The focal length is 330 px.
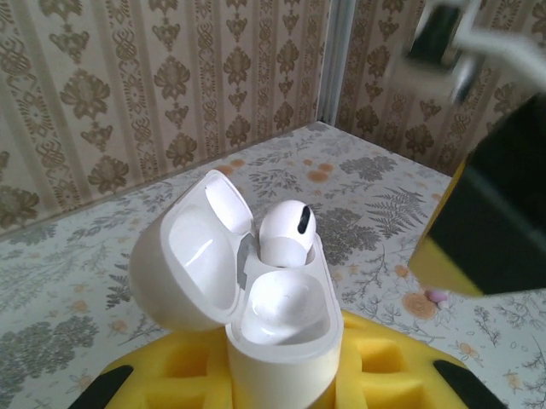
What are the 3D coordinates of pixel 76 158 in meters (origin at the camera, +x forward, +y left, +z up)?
(0.515, 0.312, 0.072)

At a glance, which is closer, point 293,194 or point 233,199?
point 233,199

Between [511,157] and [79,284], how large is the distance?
44.9 cm

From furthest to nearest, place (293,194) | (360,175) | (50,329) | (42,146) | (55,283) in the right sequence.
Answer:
(360,175) > (293,194) > (42,146) > (55,283) > (50,329)

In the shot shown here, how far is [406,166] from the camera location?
690 mm

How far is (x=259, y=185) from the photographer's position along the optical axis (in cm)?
60.3

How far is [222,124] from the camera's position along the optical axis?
27.18 inches

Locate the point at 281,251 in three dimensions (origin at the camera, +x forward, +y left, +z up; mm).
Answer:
(81, -1, -11)

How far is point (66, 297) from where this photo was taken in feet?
1.27

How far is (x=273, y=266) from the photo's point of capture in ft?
0.26

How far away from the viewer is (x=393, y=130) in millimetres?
792

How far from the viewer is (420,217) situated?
55.5cm

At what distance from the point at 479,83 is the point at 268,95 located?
41.9cm

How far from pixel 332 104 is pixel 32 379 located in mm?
801

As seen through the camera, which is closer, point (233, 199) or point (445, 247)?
point (233, 199)

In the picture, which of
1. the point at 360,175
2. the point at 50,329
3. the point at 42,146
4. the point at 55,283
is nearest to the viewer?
the point at 50,329

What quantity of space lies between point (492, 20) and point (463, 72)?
0.58 metres

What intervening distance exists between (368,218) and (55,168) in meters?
0.49

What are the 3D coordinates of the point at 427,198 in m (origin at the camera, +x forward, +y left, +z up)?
(0.601, -0.276, 0.011)

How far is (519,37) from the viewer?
55.6cm

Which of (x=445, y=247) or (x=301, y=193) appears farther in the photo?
(x=301, y=193)

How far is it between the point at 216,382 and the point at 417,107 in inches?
30.75

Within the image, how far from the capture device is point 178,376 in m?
0.07
